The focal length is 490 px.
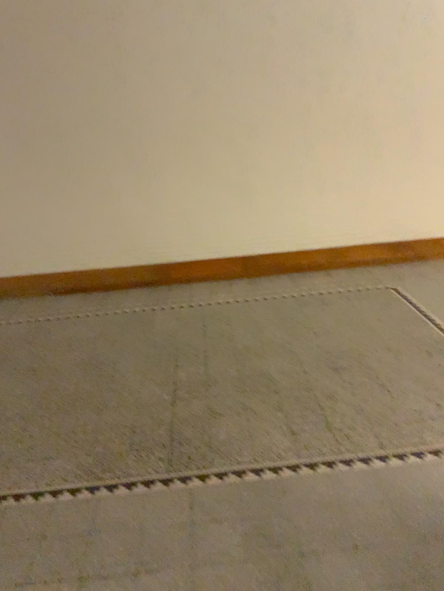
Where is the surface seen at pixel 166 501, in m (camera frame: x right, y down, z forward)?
(-0.23, 0.91, 2.10)

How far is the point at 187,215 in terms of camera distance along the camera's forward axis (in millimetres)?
4566

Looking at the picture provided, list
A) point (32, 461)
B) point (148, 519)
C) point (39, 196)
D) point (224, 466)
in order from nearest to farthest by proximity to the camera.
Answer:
point (148, 519) < point (224, 466) < point (32, 461) < point (39, 196)

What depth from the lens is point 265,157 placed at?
442 centimetres

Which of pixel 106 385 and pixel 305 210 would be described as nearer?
pixel 106 385

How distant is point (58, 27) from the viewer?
157 inches

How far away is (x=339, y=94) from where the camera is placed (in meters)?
4.26

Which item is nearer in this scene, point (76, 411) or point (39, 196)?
point (76, 411)

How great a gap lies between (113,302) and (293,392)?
2.24m

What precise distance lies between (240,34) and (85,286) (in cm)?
264

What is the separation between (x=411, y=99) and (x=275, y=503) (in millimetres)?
3705

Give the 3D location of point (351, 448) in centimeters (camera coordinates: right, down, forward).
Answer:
(62, 76, 233)

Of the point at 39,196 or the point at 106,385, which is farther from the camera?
the point at 39,196

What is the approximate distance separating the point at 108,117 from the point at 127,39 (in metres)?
0.64

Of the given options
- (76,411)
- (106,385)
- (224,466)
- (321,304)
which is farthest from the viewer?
(321,304)

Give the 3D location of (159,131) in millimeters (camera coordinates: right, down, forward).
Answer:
(-539, -1382, 4301)

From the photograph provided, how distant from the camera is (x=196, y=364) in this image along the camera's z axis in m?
3.27

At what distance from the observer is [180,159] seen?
4391 mm

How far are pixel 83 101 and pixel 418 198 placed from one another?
315 cm

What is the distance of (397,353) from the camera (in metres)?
3.19

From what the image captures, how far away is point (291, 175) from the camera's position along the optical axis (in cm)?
448

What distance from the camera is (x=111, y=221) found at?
14.9ft

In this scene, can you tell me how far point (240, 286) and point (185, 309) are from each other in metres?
0.68
